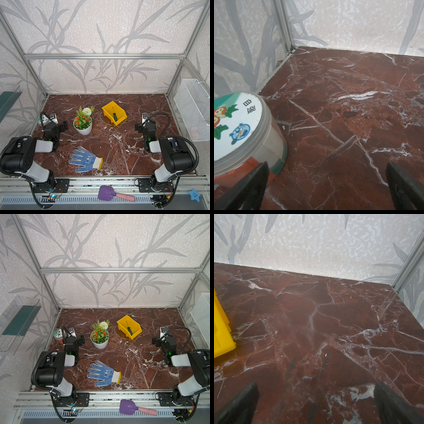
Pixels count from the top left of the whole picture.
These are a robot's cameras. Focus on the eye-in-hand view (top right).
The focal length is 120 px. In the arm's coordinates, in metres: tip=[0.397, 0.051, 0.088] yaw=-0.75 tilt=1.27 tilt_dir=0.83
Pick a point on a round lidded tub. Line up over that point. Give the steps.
Round lidded tub: pixel (217, 128)
Spot straight below the gripper: (330, 192)
Gap right in the picture ~ -0.102 m
Gap up in the picture ~ 0.032 m
Picture right, in the arm's axes = (cos(yaw), sin(yaw)) = (cos(-0.75), sin(-0.75)) = (0.732, -0.682)
Picture up, in the arm's axes = (-sin(yaw), cos(yaw)) = (0.682, 0.732)
Move = gap right * picture right + gap up * picture up = -0.102 * (0.732, -0.682) + 0.032 * (0.682, 0.732) = (-0.053, 0.093) m
Goal = tip + move = (0.397, 0.051) + (-0.053, 0.093) = (0.344, 0.144) m
Length of the move = sqrt((-0.053)**2 + 0.093**2) = 0.107 m
Lined up to begin with (within 0.02 m)? 0.107 >= 0.02, so no
